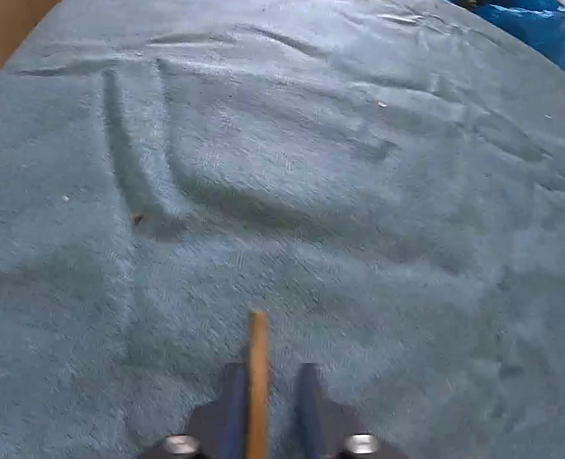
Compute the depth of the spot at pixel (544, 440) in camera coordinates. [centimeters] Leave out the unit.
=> 13.0
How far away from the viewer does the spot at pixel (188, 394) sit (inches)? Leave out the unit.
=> 4.5
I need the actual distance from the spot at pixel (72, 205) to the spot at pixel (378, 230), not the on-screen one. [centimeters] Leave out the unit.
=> 13.6
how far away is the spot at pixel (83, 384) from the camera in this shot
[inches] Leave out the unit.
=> 4.3
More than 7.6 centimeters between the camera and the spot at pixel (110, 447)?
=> yep
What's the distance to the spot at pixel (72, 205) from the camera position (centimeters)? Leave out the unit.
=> 13.7
